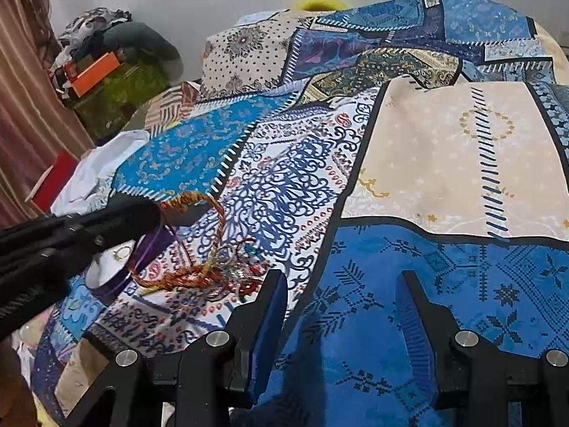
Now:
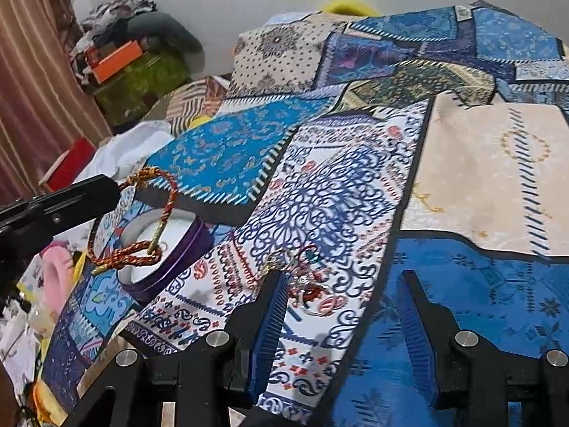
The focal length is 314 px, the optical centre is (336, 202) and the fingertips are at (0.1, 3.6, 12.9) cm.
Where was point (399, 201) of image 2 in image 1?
[343, 189]
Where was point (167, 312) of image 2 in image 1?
[123, 312]
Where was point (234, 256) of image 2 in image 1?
[183, 254]
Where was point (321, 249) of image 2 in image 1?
[260, 243]
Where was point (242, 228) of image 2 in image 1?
[191, 227]
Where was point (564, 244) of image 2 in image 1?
[527, 223]
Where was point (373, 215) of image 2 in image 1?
[314, 205]
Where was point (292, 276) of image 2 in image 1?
[230, 271]
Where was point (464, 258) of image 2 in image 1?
[405, 244]
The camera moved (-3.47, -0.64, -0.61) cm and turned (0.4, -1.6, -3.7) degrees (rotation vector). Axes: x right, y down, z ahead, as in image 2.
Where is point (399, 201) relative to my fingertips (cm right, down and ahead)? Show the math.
Same point in image 1: (343, 189)
Lens distortion: small
With the camera's turn undone = (343, 189) rotated by (-0.4, 1.6, 3.7) degrees = (353, 192)
Parallax in x = 353 - 399 = -46 px
Pixels from centre = 353 - 336 = 17 px
Depth = (focal length * move right - pixels from centre * move ahead) / parallax = (314 * (-3.47) - 17 * (-0.61)) / (-46) = (-1089.58 - (-10.37)) / (-46) = -1079.21 / (-46) = 23.5 cm
Right of the camera = (x - centre x) * depth / focal length = (399 - 336) * 23.5 / 314 = 4.7 cm
Down from the camera = (y - centre y) * depth / focal length = (201 - 202) * 23.5 / 314 = -0.1 cm
From the fingertips = (right, down, depth) - fingertips = (4.7, -0.1, 23.5) - (0.1, 3.6, 12.9) = (4.6, -3.7, 10.6) cm
If I closed now, would that point be between the fingertips? no
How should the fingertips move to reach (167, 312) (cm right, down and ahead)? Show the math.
Same point in image 1: (123, 312)
Lens distortion: too large to triangulate
Estimated depth: about 18.4 cm
Right of the camera: about -11.7 cm
Down from the camera: about 7.6 cm
From the fingertips = (right, down, depth) - fingertips = (-11.7, 7.6, 18.4) - (0.1, 3.6, 12.9) = (-11.8, 4.0, 5.5) cm
If I closed now, would that point be between the fingertips? no
